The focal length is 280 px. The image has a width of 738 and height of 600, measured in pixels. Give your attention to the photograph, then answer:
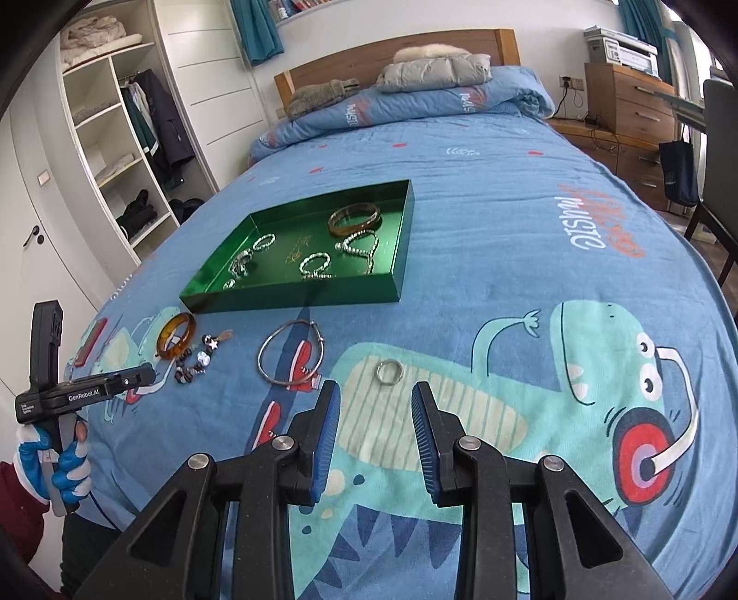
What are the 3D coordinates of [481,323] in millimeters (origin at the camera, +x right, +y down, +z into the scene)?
(86, 7, 222)

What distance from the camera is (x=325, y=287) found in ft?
0.872

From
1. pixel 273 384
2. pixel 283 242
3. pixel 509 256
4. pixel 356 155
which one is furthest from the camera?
pixel 356 155

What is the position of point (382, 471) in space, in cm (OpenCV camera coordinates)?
(0.4, 10.2, 16.6)

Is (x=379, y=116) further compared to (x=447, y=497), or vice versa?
(x=379, y=116)

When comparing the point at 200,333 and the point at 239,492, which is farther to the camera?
the point at 200,333

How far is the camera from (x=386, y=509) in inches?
5.80

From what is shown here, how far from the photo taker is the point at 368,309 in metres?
0.265

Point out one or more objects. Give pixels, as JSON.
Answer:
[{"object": "ring", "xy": [389, 372]}, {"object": "silver bangle", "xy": [291, 358]}]

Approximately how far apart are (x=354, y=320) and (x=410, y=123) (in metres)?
1.150

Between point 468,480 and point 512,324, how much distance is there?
0.570 feet

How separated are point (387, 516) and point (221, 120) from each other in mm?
2043

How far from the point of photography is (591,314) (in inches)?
7.60

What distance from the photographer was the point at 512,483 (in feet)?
0.206

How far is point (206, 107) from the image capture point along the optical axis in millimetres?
1159

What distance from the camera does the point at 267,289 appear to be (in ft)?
0.920

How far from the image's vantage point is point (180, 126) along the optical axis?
106.5 centimetres

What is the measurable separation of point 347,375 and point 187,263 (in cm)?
48.3
